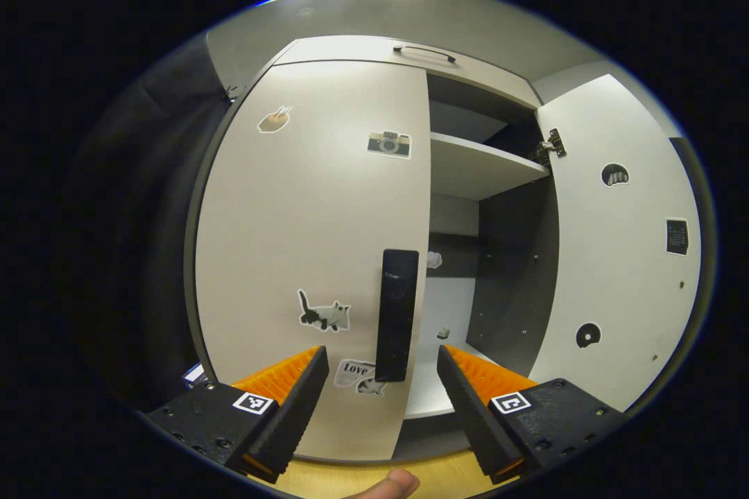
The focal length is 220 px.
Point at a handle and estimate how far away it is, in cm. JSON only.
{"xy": [400, 258], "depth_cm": 17.9}
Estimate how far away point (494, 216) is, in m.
0.473
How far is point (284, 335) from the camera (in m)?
0.199
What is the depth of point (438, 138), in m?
0.262
